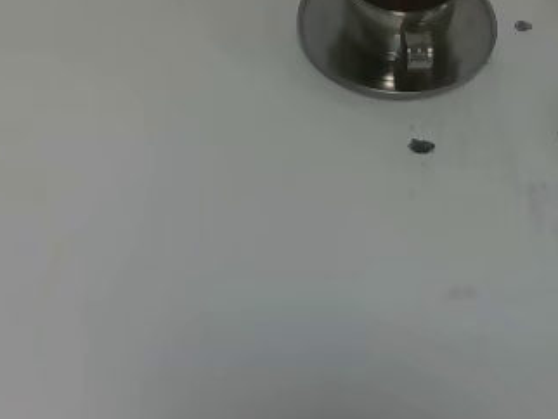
### How far does the point at (250, 406) lie from the point of view of this shot?
40.3 centimeters

### Report the depth value at the point at (32, 328).
42.6 centimeters

### Camera-to-point at (408, 82) range?
49.9 centimeters

### For this image, determine the depth of the point at (163, 239).
45.2 centimeters

### What's the camera's distance to the point at (18, 122)?
49.4 centimeters

